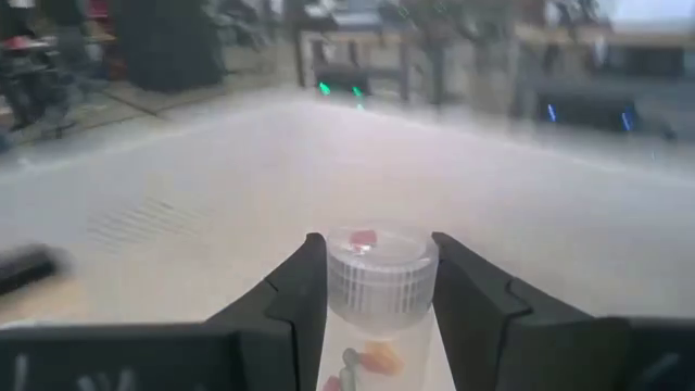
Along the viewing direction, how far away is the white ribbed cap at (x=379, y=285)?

0.3 feet

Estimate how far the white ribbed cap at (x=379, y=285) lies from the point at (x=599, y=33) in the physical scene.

8.8 feet

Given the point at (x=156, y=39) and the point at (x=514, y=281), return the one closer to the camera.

the point at (x=514, y=281)

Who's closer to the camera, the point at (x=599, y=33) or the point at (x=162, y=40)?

the point at (x=599, y=33)

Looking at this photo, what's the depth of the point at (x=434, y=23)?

9.1 feet

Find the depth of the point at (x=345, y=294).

0.3 feet

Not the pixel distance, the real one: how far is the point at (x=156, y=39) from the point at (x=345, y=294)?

13.0 feet

